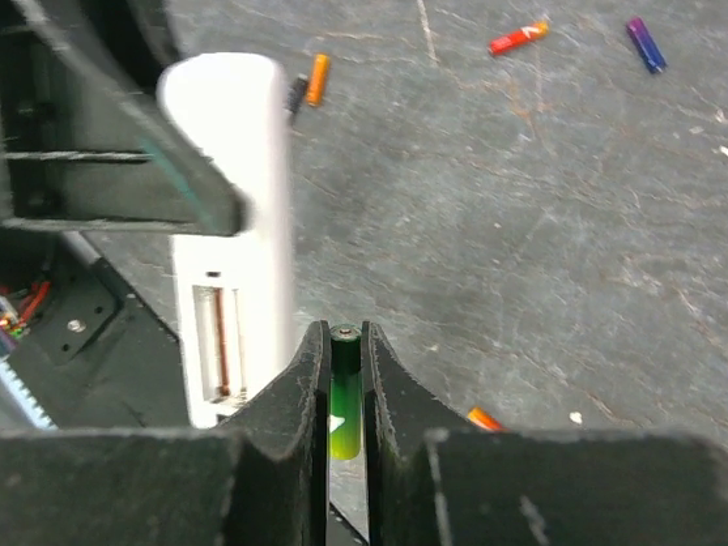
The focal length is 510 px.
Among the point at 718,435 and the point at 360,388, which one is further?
the point at 718,435

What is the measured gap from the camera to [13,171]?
0.162 m

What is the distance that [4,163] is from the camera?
159mm

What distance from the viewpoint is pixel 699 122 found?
0.349m

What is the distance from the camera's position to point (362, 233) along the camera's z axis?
0.380 metres

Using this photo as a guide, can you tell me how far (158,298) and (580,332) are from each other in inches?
12.30

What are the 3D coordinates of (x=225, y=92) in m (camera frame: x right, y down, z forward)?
(-0.042, -0.055, 0.154)

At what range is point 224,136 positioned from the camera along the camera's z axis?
157mm

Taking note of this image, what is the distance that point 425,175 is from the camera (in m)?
0.380

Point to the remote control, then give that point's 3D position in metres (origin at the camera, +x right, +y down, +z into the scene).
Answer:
(264, 272), at (-0.032, 0.000, 0.166)

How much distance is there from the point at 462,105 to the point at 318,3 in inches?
6.37

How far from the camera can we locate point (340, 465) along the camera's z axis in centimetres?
34.6

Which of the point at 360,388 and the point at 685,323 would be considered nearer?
the point at 360,388

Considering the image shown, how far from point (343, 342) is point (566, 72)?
326 mm

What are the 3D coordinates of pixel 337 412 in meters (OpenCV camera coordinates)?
(-0.008, 0.041, 0.150)

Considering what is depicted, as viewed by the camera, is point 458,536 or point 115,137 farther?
point 115,137

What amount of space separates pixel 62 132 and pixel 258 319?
3.58 inches

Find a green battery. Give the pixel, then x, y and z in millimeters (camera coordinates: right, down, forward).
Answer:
(344, 402), at (-6, 38, 149)

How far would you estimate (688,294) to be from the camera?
0.326 m
